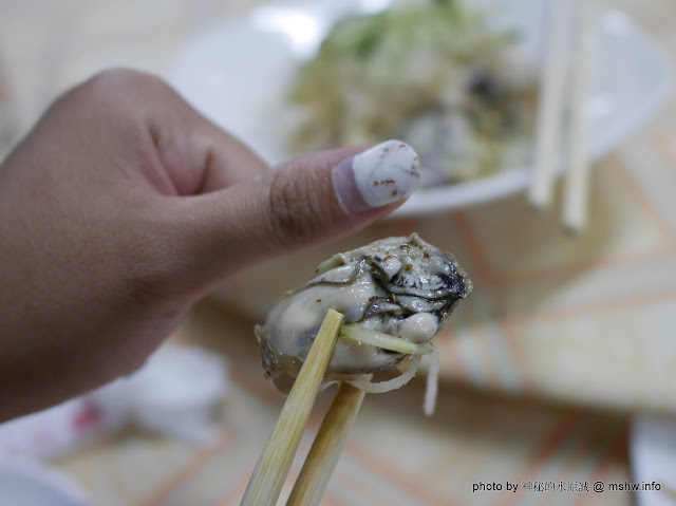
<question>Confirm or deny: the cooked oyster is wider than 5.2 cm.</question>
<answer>No.</answer>
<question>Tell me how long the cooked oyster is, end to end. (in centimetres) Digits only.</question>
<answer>4.4</answer>
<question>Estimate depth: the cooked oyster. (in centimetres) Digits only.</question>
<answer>19.6</answer>
